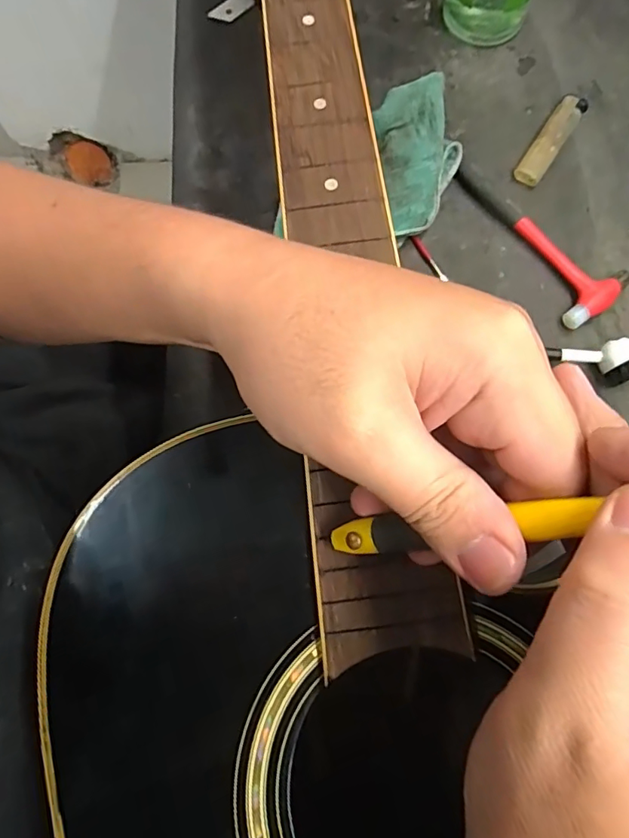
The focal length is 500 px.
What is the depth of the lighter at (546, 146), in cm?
37.8
